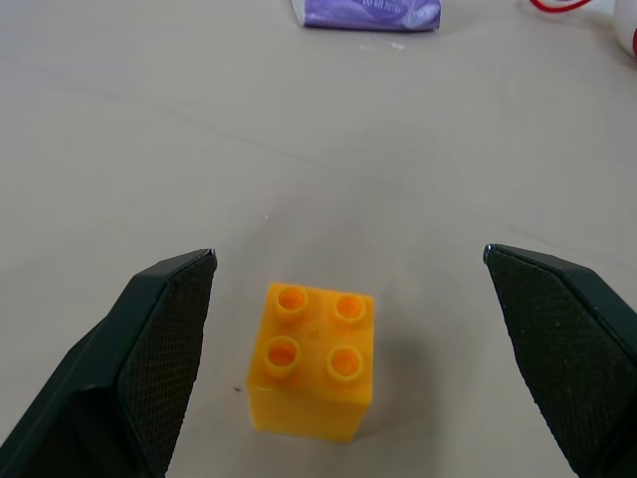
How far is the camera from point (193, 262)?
87 millimetres

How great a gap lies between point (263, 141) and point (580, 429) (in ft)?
0.64

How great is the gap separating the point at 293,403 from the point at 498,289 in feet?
0.20

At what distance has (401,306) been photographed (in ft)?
0.52

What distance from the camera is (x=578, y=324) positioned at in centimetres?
6.7

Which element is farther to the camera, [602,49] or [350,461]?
[602,49]

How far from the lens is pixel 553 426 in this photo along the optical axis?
7.2cm

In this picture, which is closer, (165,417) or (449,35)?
(165,417)

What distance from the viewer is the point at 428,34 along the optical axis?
34.4 centimetres

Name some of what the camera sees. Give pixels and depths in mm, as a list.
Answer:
- yellow-orange cube (313, 358): 109 mm

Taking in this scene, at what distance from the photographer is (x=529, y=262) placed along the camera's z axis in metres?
0.08

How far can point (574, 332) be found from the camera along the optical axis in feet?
0.22

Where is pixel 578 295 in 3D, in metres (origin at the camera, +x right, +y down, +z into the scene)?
(0.046, 0.010, 0.068)

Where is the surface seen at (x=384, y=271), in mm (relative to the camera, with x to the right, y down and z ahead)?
(29, 13, 170)

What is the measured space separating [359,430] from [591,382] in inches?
3.28

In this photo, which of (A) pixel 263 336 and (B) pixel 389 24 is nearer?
(A) pixel 263 336

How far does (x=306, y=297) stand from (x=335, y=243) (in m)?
0.06

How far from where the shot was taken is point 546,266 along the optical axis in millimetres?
77
